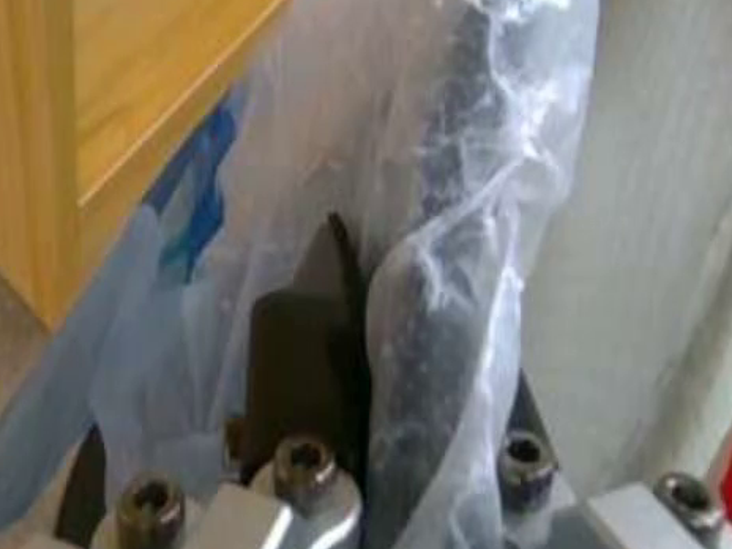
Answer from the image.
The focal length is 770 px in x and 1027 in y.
Q: Quick one: the surface at <608, 231> or the surface at <646, 519>, which is farther out from the camera? Format: JSON
A: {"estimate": "surface at <608, 231>"}
Q: Give the depth of the surface at <608, 425> relative to the camera. (Unit: inches) Format: JSON
A: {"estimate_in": 5.3}
Q: I'd like the distance from the camera to the surface at <691, 524>. (Unit: inches) Format: JSON
A: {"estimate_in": 3.7}
Q: Judging from the image, how far is the surface at <608, 231> from the surface at <691, 524>? (Unit: inches) Format: JSON
A: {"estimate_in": 2.2}
Q: Which is further into the scene, the surface at <311, 254> or the surface at <486, 406>? Format: JSON
A: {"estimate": "surface at <311, 254>"}
Q: please estimate depth for the surface at <407, 426>
(Unit: inches) Format: JSON
A: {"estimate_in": 4.1}
Q: Give me the direct distance from the surface at <311, 254> to the surface at <646, 519>. (Unit: inches) Format: JSON
A: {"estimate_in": 2.4}
